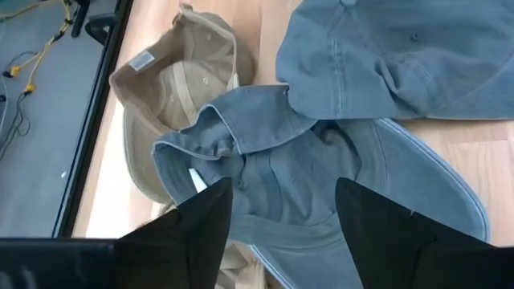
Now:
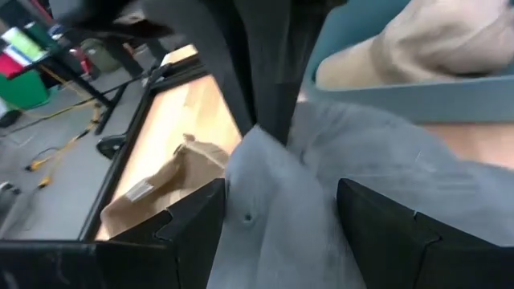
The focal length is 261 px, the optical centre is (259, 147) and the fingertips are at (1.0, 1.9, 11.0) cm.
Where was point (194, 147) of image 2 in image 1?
[194, 14]
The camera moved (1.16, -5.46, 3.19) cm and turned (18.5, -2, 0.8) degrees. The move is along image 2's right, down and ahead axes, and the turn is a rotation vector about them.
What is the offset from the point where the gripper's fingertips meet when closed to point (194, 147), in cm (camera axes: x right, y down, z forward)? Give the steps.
Match in image 1: (194, 14)
Lens distortion: small
Without the rotation = (194, 14) rotated by (-18.5, 2, -0.8) degrees = (208, 109)
Disparity in y = 109 - 147 = -38 px
Pixels from centre = 109 - 147 = -38 px
Depth = (focal length * move down - pixels from centre * move ahead) / disparity = (261 * (-5.46) - (-38) * 3.19) / (-38) = (-1425.06 - (-121.22)) / (-38) = -1303.84 / (-38) = 34.3 cm
Right of the camera = (x - centre x) * depth / focal length = (194 - 259) * 34.3 / 261 = -8.5 cm
Down from the camera = (y - centre y) * depth / focal length = (147 - 147) * 34.3 / 261 = 0.0 cm
From the fingertips = (right, down, depth) - fingertips = (-8.5, 0.0, 34.3) - (1.0, 1.9, 11.0) = (-9.5, -1.9, 23.3) cm
Between the fingers? no
